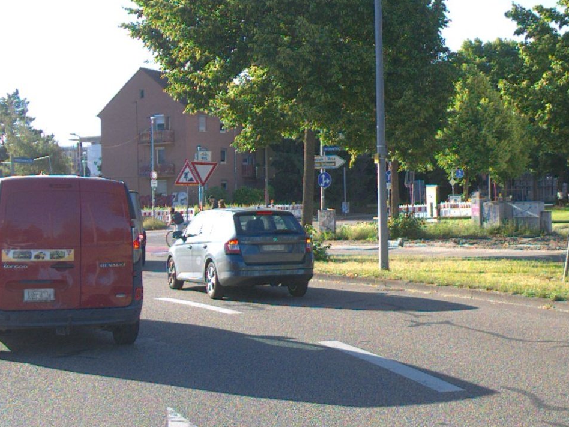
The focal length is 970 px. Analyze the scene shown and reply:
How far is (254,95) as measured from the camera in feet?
90.3

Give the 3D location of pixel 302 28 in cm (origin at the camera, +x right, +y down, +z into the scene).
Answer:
(39, -395, 2164)

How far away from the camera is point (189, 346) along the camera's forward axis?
10.4m

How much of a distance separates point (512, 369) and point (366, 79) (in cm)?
1455

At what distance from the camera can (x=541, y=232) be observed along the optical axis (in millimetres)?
31833

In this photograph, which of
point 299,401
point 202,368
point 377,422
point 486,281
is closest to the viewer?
point 377,422

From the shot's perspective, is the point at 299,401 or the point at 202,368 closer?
the point at 299,401

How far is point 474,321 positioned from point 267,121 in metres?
16.1

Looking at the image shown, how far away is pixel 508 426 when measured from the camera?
6.57 m

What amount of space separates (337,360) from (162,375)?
1664 millimetres

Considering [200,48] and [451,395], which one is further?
[200,48]

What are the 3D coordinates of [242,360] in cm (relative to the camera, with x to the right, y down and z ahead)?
(-41, 136, 951)

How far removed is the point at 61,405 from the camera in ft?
24.2

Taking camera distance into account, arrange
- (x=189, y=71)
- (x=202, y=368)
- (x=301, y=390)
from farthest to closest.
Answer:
1. (x=189, y=71)
2. (x=202, y=368)
3. (x=301, y=390)

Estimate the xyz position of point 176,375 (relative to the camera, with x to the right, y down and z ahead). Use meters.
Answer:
(-0.96, 1.37, 8.70)

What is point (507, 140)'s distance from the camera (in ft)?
238

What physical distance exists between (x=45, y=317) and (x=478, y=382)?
4178 millimetres

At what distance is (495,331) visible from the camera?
432 inches

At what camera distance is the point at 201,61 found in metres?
25.3

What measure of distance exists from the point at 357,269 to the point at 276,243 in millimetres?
4529

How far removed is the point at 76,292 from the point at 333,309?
4798 millimetres

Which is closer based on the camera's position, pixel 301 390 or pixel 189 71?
pixel 301 390

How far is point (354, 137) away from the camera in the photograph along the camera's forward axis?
89.6ft
